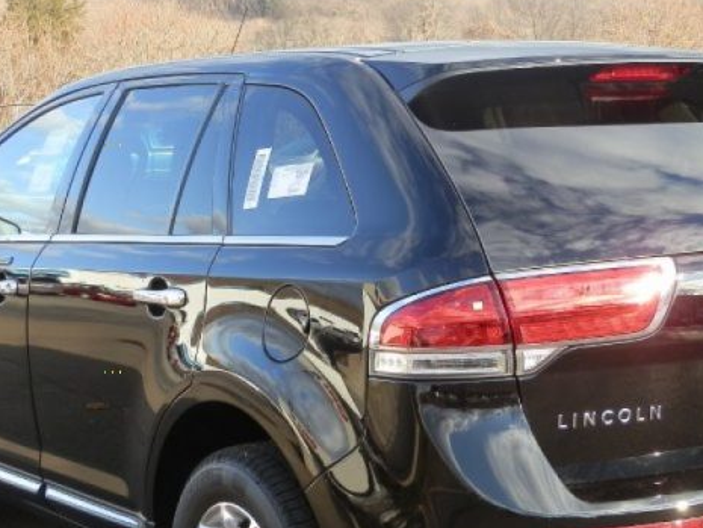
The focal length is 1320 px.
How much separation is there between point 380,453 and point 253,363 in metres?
0.52

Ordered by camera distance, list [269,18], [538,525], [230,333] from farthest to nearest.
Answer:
[269,18] → [230,333] → [538,525]

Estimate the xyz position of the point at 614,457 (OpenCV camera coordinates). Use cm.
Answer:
(60, 44, 297)

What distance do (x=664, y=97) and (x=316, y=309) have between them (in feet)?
3.54

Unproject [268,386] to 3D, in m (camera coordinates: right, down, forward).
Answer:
(-0.20, 0.30, 3.24)

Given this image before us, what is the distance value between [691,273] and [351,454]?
0.89 meters

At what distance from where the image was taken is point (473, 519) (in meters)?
2.85

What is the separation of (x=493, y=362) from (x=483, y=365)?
0.02 meters

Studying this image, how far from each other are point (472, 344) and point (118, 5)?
1698 inches

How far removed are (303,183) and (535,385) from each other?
94 cm

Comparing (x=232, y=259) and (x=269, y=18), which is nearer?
(x=232, y=259)

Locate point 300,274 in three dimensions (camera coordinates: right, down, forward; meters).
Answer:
(-0.13, 0.03, 3.28)

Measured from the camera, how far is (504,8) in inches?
2427

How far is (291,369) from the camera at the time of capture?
3.20 metres

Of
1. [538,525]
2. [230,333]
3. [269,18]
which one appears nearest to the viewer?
[538,525]

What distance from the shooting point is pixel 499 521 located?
284 centimetres

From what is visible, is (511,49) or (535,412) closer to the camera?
(535,412)

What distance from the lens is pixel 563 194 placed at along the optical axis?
10.2 ft

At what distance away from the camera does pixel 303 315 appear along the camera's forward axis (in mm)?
3219

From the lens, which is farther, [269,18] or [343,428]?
[269,18]

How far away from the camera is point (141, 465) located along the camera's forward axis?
3817 mm

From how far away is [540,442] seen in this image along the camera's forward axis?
2.90 metres

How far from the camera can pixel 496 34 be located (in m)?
47.6
